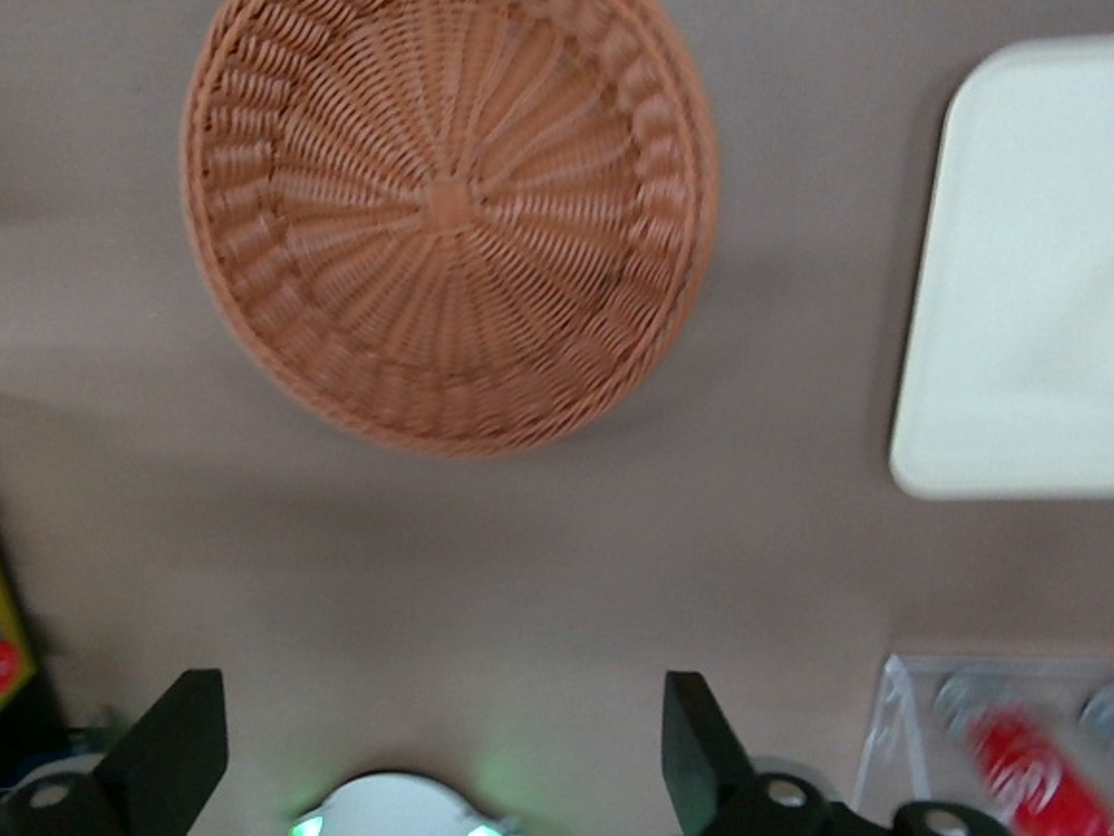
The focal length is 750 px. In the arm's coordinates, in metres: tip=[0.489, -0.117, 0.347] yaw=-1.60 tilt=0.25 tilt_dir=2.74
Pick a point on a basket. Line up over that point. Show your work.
Basket: at (451, 173)
Going straight down, the gripper lands at: (532, 320)
Error right in the image ≈ -0.048 m
Error up in the image ≈ 0.088 m
Image right, in the arm's axes = (cos(yaw), sin(yaw)) = (cos(-1.60), sin(-1.60)) = (-0.029, -1.000)
Image up, in the arm's axes = (-sin(yaw), cos(yaw)) = (1.000, -0.029)
Move = error right * image right + error up * image up = -0.048 * (-0.029, -1.000) + 0.088 * (1.000, -0.029) = (0.089, 0.045) m
Goal = tip + move = (0.489, -0.117) + (0.089, 0.045) = (0.578, -0.072) m
Distance to move = sqrt(0.089^2 + 0.045^2) = 0.100 m
Lined up before moving (within 0.02 m)? 0.100 >= 0.02, so no
